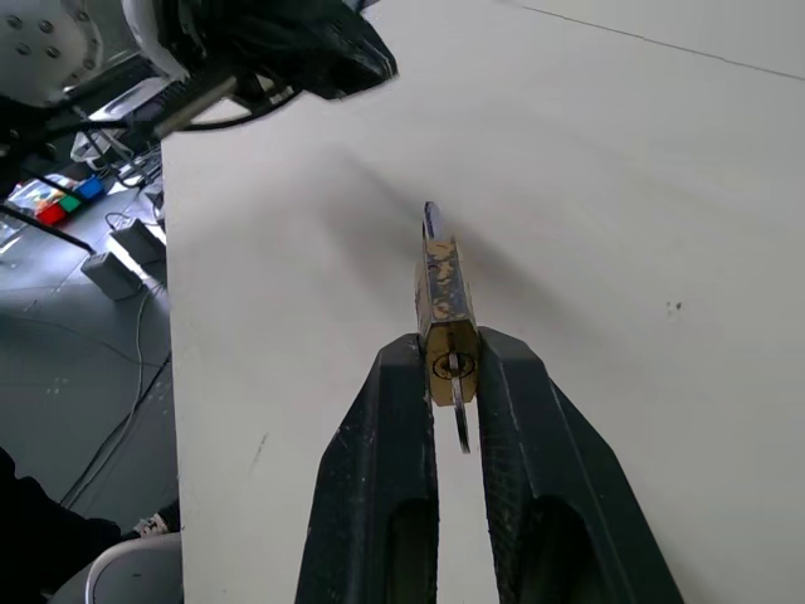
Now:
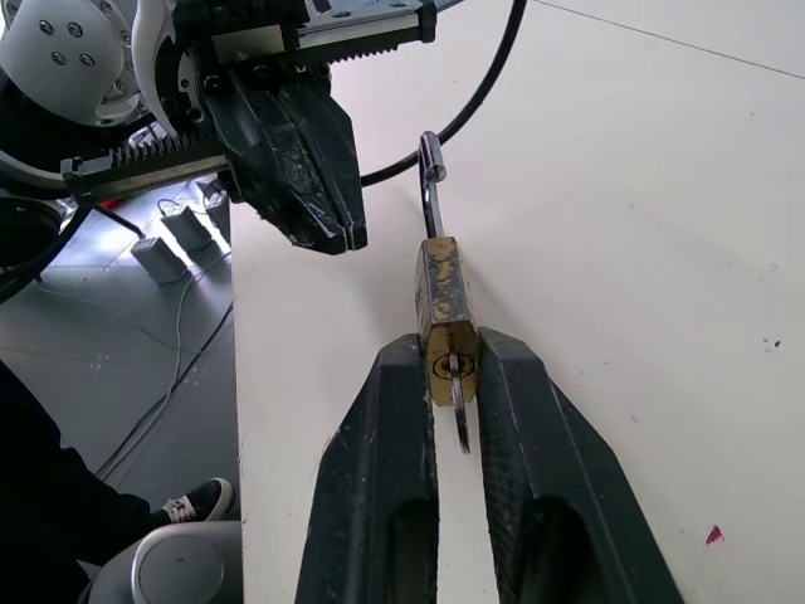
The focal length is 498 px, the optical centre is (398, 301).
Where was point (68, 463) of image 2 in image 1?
[27, 492]
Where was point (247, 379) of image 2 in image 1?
[183, 384]
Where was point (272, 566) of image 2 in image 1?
[211, 568]
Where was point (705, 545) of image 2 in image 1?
hidden
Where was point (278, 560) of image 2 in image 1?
[217, 561]
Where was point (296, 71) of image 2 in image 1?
moved
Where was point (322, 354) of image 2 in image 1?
[257, 352]
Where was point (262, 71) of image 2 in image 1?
moved
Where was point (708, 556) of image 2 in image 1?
hidden
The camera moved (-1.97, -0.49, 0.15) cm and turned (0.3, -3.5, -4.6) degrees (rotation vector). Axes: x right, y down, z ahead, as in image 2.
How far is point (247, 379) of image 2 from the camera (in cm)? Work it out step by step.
Same point in image 1: (183, 384)
Lens distortion: small
Without the rotation = (183, 384) rotated by (-0.3, 3.5, 4.6) degrees = (212, 369)
Shift in x = 212 − 247 = -35 px
Pixels from centre = 212 − 398 = -186 px
Depth = (focal length × move right − pixels from centre × move ahead) ÷ shift = (498 × (-1.97) − (-186) × 0.15) ÷ (-35) = (-981.06 − (-27.9)) ÷ (-35) = -953.16 ÷ (-35) = 27.2 cm
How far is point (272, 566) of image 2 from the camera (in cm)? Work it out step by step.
Same point in image 1: (211, 568)
Lens distortion: small
Without the rotation = (211, 568) rotated by (-0.3, 3.5, 4.6) degrees = (224, 551)
Shift in x = 224 − 272 = -48 px
Pixels from centre = 224 − 398 = -174 px
Depth = (focal length × move right − pixels from centre × move ahead) ÷ shift = (498 × (-1.97) − (-174) × 0.15) ÷ (-48) = (-981.06 − (-26.1)) ÷ (-48) = -954.96 ÷ (-48) = 19.9 cm
